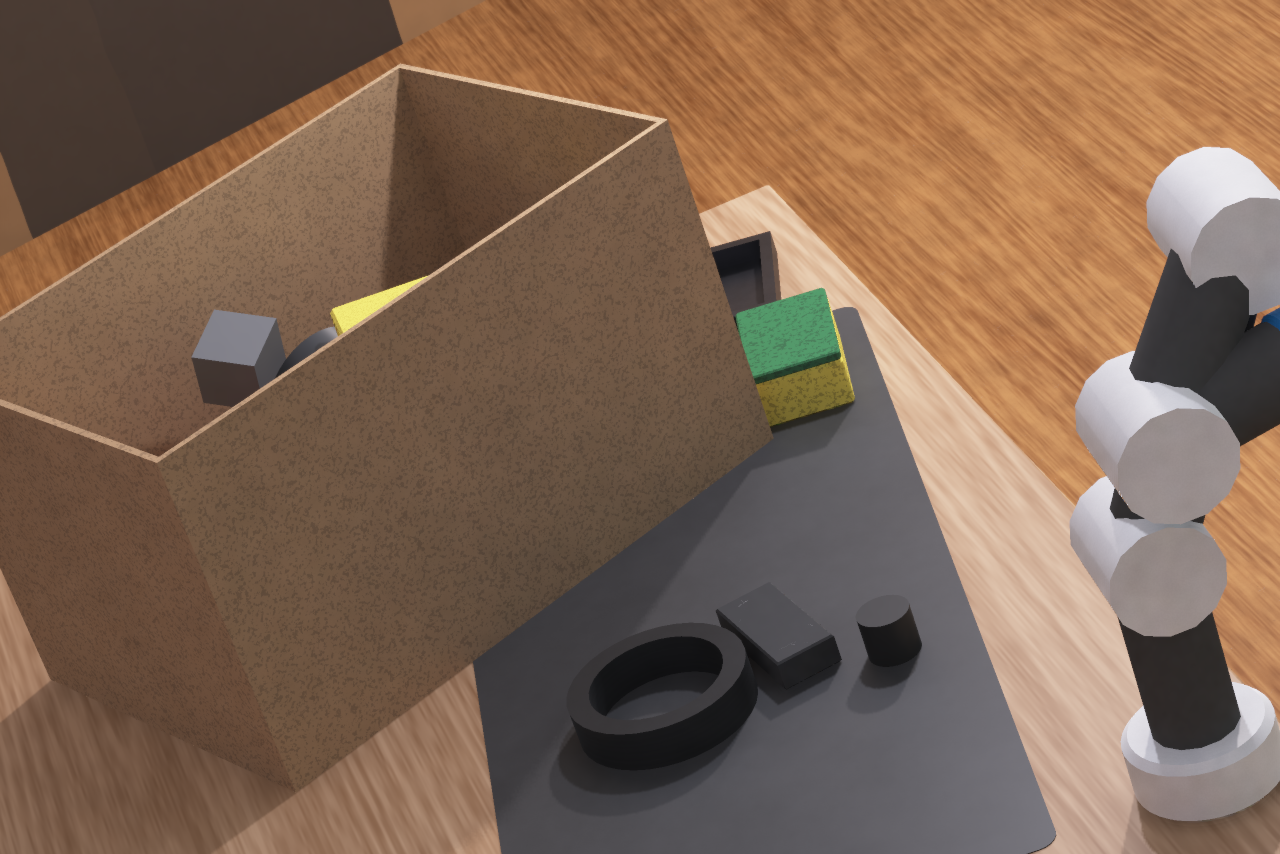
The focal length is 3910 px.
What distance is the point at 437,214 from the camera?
2.477 metres

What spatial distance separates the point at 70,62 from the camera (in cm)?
479.4

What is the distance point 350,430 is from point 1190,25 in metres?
2.392

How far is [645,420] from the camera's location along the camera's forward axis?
228.1 cm

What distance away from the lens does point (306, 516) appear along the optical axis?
2137 millimetres

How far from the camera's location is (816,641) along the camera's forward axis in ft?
6.911

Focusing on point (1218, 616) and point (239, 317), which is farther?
point (1218, 616)

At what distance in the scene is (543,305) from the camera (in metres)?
2.215

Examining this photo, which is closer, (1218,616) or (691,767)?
(691,767)

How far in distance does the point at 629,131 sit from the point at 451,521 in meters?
0.257

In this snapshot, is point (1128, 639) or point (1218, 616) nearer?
point (1128, 639)

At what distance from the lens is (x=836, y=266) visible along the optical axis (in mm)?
2520

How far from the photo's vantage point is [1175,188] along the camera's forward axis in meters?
1.795

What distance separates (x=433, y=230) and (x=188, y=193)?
2.378 meters

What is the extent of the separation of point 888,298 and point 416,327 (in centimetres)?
190.2

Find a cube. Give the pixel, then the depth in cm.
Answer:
(237, 356), 230.8 cm

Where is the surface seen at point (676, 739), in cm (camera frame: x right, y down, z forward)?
(1.9, 16.6, 207.2)

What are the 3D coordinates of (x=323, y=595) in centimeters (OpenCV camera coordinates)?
(-17.4, 9.3, 215.5)

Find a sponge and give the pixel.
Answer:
(796, 356)
